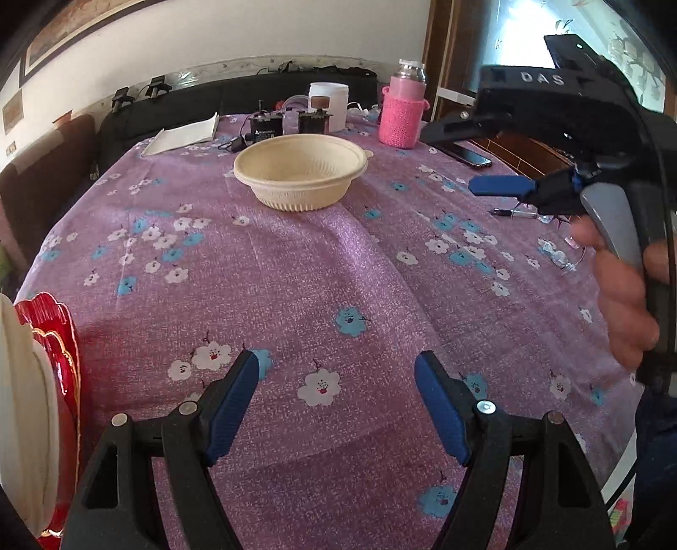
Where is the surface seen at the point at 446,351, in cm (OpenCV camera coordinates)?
(7.6, 4.6, 16.5)

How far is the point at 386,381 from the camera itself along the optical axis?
0.487ft

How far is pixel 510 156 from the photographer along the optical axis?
33.23 inches

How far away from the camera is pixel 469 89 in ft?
3.567

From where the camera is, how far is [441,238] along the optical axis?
25.0 cm

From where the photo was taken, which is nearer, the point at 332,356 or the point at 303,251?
the point at 332,356

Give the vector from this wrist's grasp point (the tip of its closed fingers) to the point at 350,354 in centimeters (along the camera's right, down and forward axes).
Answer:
(0.9, 0.9, 3.0)

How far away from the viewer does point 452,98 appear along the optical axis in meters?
1.017

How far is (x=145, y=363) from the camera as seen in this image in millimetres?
136

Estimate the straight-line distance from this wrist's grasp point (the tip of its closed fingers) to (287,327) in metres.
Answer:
0.049

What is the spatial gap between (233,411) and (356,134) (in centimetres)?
55.5

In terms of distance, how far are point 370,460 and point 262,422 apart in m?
0.062

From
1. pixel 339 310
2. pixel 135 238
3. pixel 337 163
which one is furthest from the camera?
pixel 337 163

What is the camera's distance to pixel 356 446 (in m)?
0.119

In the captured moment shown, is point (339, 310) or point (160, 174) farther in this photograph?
point (160, 174)

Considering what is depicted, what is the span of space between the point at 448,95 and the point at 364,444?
1565 millimetres

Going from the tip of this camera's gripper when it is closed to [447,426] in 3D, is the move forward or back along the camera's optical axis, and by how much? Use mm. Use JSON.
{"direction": "back", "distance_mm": 59}

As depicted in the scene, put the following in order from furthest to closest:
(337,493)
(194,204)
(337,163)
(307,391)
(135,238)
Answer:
(337,163) > (194,204) > (135,238) > (307,391) > (337,493)

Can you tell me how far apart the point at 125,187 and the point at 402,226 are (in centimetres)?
43.4

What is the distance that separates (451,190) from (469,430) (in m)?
0.352

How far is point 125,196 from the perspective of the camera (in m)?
0.280

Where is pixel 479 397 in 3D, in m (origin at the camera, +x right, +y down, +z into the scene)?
(0.094, 0.074, 0.141)

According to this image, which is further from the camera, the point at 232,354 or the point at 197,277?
the point at 197,277

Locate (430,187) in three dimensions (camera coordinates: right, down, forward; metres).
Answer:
(0.133, -0.139, 0.336)

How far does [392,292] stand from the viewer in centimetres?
18.7

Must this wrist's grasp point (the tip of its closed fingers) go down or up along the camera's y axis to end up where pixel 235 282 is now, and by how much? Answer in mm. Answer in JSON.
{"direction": "up", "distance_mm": 36}

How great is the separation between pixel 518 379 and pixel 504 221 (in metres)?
0.249
